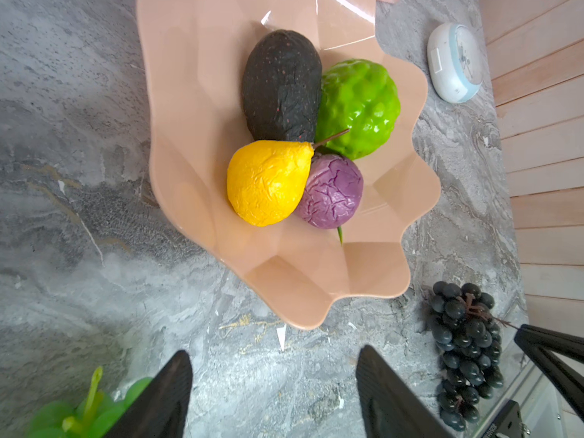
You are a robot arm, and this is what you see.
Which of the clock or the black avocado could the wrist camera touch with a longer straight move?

the clock

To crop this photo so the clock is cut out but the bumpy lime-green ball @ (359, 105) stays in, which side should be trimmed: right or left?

right

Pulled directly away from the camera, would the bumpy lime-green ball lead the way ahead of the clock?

no

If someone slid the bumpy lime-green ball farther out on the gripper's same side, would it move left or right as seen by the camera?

right

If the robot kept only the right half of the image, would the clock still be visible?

yes

